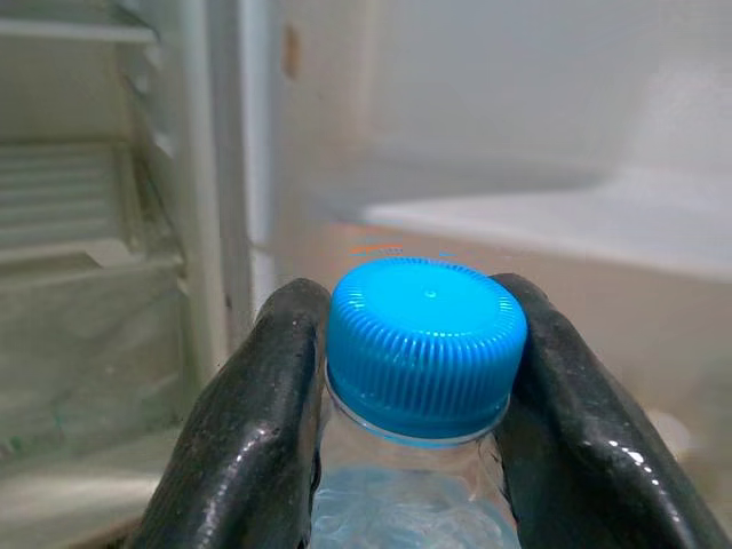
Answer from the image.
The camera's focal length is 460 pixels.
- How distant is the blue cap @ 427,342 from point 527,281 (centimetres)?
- 3.2 centimetres
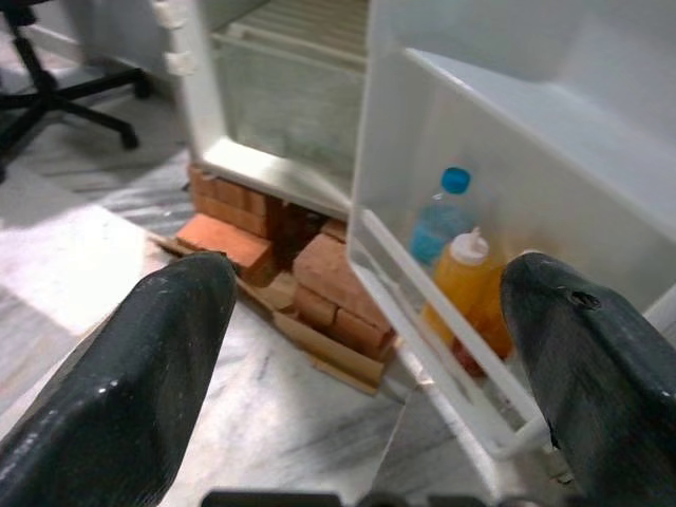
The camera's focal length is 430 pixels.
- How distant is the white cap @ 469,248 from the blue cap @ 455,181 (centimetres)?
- 7.5 centimetres
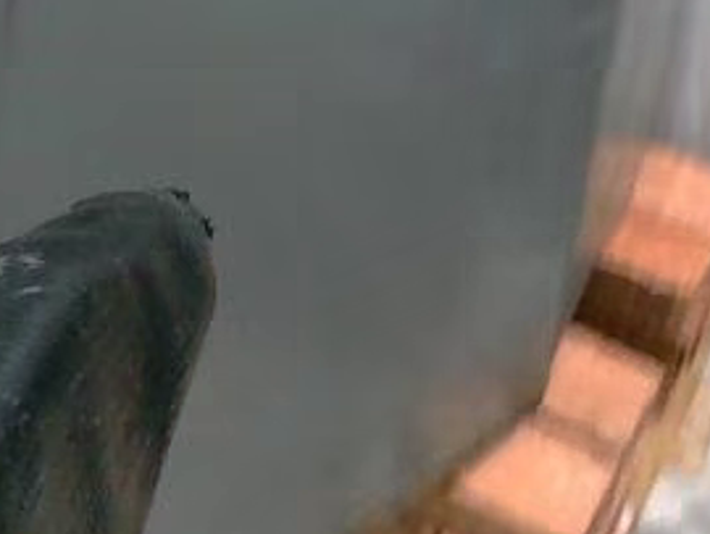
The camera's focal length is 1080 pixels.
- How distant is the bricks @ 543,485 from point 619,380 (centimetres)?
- 12.4 centimetres
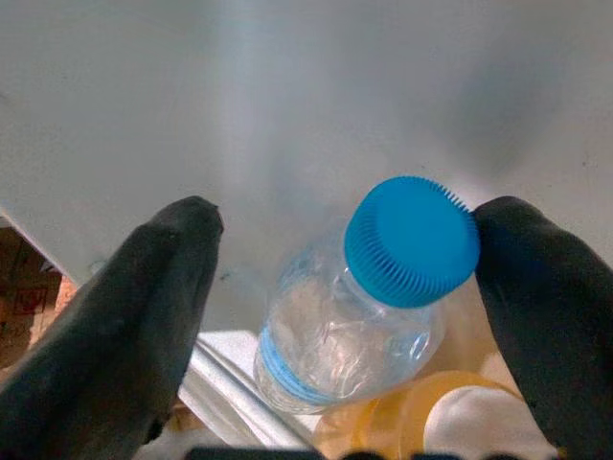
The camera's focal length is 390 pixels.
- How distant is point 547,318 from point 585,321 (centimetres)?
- 0.8 centimetres
